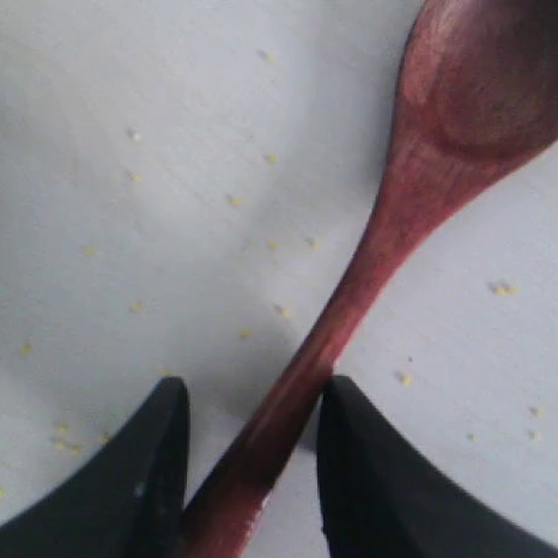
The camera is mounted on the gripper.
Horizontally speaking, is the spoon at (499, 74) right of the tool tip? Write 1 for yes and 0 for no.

1

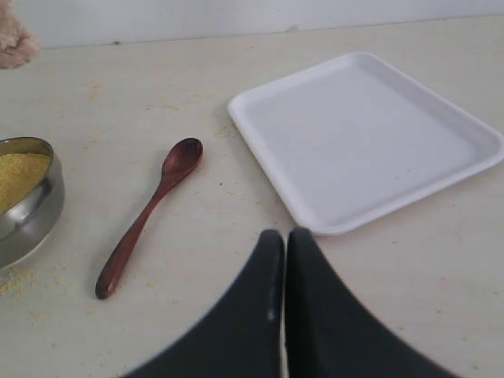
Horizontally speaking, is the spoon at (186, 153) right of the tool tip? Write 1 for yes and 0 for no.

0

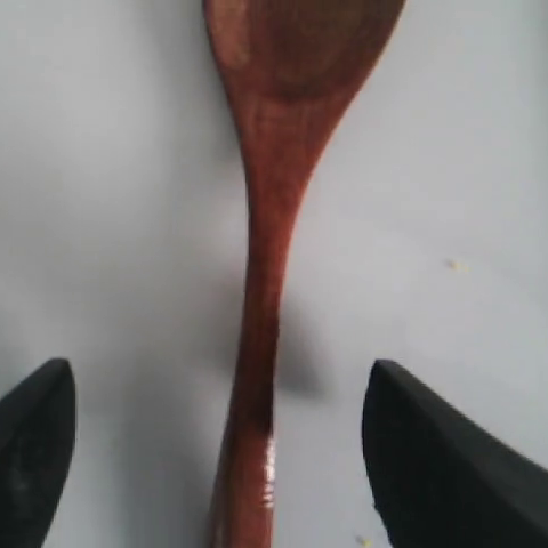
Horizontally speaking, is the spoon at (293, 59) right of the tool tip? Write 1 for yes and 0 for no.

1

